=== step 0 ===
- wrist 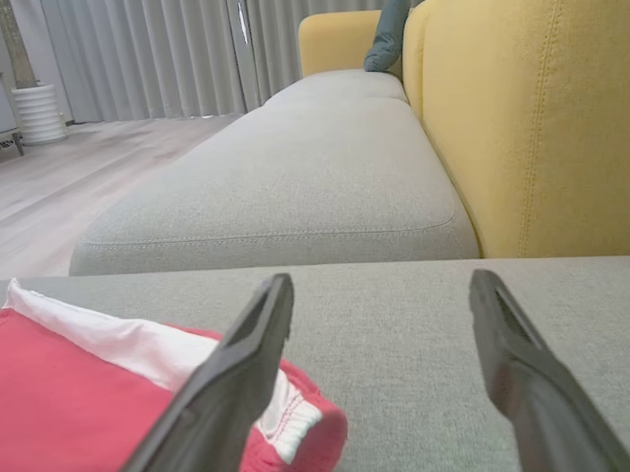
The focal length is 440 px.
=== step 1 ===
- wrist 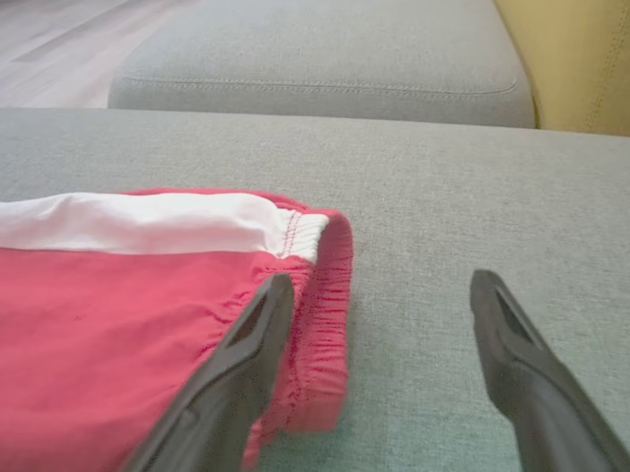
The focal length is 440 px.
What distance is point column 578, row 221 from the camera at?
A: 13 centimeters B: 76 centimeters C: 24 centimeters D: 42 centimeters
C
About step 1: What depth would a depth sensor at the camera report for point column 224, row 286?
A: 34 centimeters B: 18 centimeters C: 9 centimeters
B
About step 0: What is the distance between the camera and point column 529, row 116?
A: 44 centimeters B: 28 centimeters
A
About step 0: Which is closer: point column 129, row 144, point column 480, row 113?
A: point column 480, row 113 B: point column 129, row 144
A
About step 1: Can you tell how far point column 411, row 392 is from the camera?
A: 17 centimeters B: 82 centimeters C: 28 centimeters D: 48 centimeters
A
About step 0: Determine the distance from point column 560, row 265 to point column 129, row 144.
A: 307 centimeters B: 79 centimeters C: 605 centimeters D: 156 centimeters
A
